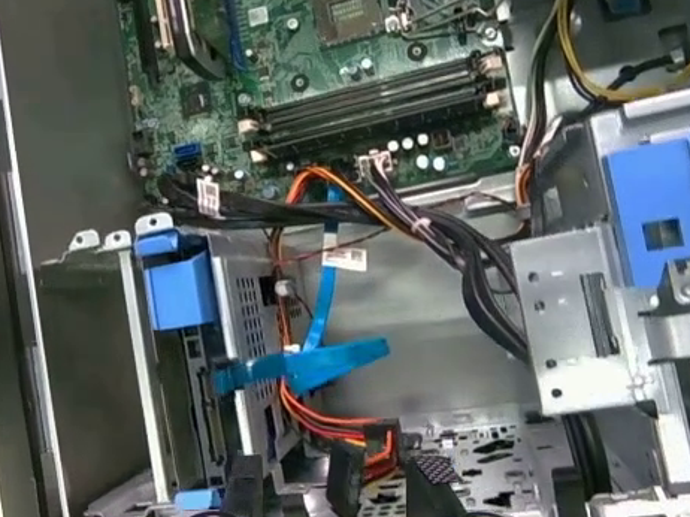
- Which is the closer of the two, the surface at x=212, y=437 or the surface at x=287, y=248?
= surface at x=212, y=437
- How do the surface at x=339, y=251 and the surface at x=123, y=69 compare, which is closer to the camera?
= surface at x=339, y=251
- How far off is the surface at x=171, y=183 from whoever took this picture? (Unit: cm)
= 33.2
